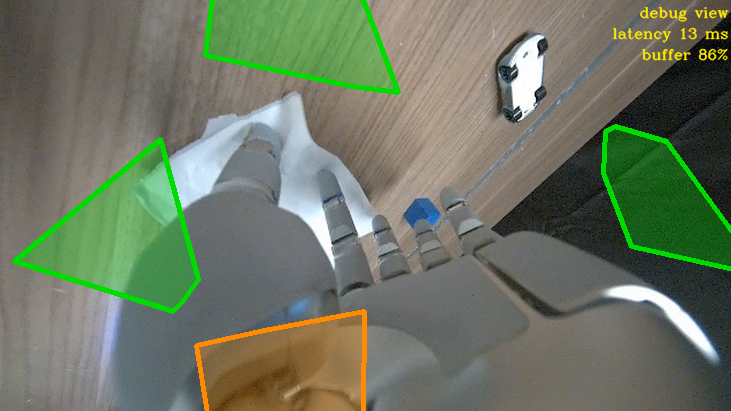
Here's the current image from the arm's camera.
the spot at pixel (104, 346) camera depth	6.3in
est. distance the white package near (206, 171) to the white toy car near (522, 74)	7.8in
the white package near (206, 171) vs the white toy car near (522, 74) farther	the white toy car
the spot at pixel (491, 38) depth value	6.0in
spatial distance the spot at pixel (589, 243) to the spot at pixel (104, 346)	26.7in
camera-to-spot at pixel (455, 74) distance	6.2in
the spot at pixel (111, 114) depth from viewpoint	3.5in
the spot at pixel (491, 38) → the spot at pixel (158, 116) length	6.7in
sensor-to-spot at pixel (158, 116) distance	3.8in
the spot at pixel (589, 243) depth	19.4in
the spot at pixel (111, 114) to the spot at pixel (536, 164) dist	15.1in
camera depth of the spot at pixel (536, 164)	12.8in
